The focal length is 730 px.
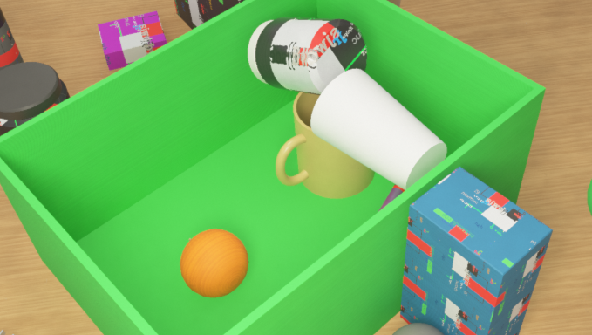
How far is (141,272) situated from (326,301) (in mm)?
250

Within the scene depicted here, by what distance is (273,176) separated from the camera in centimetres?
82.4

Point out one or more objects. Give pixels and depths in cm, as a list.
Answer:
- jar [305, 52]: 68.6 cm
- box [471, 268]: 55.4 cm

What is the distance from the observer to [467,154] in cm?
61.1

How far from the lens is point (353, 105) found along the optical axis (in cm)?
65.5

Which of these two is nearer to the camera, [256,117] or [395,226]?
[395,226]

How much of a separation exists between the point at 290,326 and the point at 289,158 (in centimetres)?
31.6

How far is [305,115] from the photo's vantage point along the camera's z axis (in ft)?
2.619

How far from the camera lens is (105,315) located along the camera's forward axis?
0.615 meters

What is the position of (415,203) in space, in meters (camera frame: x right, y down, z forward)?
(0.093, 0.028, 0.574)

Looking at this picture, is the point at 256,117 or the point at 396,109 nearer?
the point at 396,109

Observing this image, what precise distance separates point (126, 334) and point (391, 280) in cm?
22.8

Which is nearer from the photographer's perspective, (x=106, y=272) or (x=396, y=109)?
(x=396, y=109)

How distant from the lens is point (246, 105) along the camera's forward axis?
2.790 ft

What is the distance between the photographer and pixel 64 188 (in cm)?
72.7

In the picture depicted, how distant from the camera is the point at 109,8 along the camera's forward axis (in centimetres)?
106.8

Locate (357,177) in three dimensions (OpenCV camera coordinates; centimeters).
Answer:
(6.6, 1.1, 78.1)

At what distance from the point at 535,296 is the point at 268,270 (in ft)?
0.857
